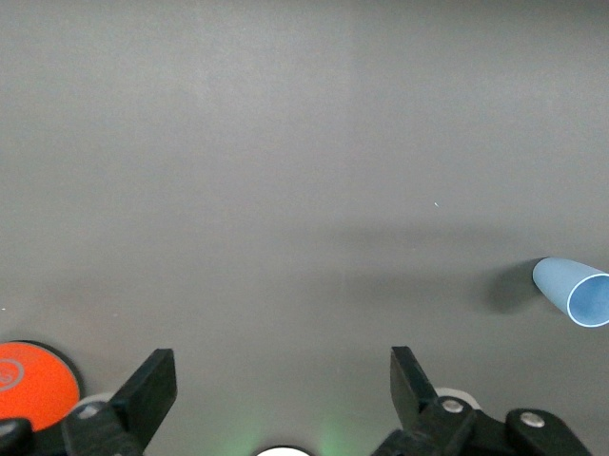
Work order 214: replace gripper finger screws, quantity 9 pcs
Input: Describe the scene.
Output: A plain grey surface fills most of the view, with a light blue cup lying on its side at the right. Two black gripper fingers reach in from the bottom edge, and a round orange object sits at the lower left. A white round shape and a faint green glow show at the bottom.
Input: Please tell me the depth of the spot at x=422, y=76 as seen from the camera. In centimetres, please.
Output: 51.2
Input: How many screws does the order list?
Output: 9 pcs
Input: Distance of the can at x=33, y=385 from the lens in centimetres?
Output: 56.9
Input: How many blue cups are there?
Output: One
